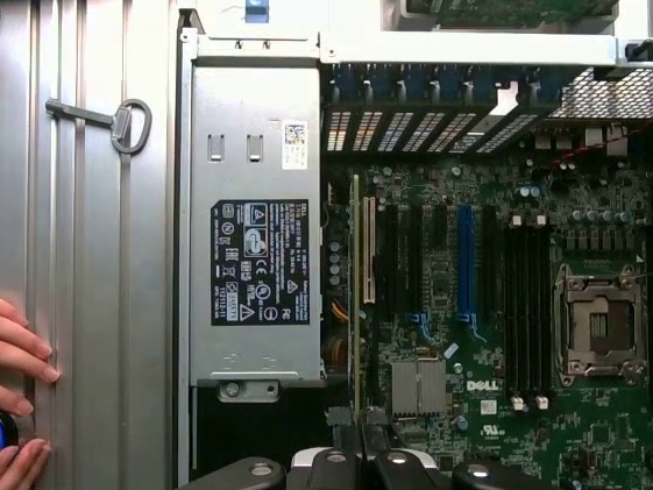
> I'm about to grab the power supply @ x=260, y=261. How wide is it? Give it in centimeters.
6.6 centimeters
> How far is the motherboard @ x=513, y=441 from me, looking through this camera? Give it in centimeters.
38.2 centimeters
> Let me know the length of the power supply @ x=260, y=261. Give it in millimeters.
171 millimeters
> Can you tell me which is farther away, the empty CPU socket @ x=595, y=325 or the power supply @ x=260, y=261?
The empty CPU socket
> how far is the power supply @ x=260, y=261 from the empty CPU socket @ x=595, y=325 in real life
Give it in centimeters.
30.6 centimeters
